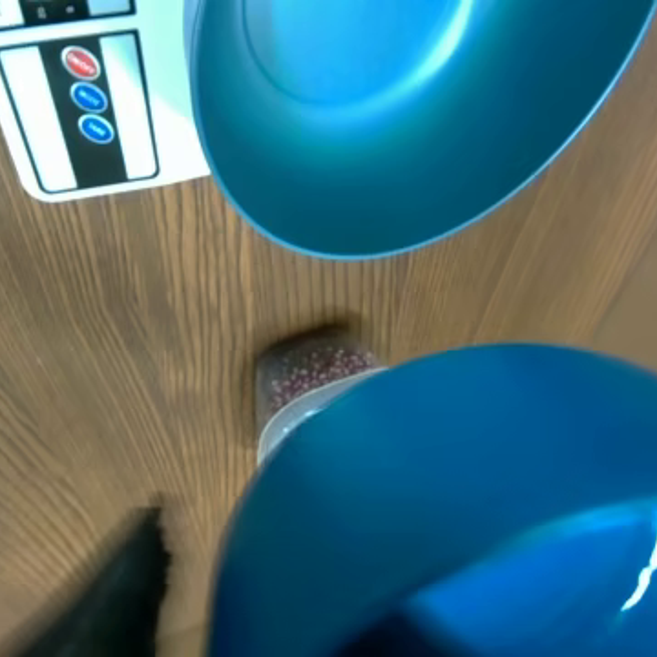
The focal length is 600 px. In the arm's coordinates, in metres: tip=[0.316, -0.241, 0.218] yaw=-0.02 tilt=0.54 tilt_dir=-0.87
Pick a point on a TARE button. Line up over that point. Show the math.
TARE button: pixel (83, 64)
Going straight down, the gripper lands at: (42, 31)
Offset right in the image: about 0.012 m
Offset up in the image: about -0.015 m
Image right, in the arm's axes = (cos(yaw), sin(yaw)) = (cos(-0.02), sin(-0.02)) = (1.000, -0.020)
Image up, in the arm's axes = (-sin(yaw), cos(yaw)) = (0.020, 1.000)
Move = offset right * image right + offset up * image up = 0.012 * (1.000, -0.020) + (-0.015) * (0.020, 1.000) = (0.012, -0.015) m
Target = tip + move = (0.316, -0.241) + (0.012, -0.015) = (0.328, -0.256) m
Length of the move = sqrt(0.012^2 + (-0.015)^2) = 0.019 m
Already lined up (within 0.02 m)? 0.019 < 0.02, so yes
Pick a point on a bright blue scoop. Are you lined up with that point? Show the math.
Bright blue scoop: pixel (385, 108)
Going straight down, the gripper lands at: (42, 31)
Offset right in the image: about 0.139 m
Offset up in the image: about -0.042 m
Image right, in the arm's axes = (cos(yaw), sin(yaw)) = (cos(-0.02), sin(-0.02)) = (1.000, -0.020)
Image up, in the arm's axes = (-sin(yaw), cos(yaw)) = (0.020, 1.000)
Move = offset right * image right + offset up * image up = 0.139 * (1.000, -0.020) + (-0.042) * (0.020, 1.000) = (0.138, -0.045) m
Target = tip + move = (0.316, -0.241) + (0.138, -0.045) = (0.454, -0.286) m
Length of the move = sqrt(0.138^2 + (-0.045)^2) = 0.145 m
Lined up (within 0.02 m)? 0.145 >= 0.02, so no
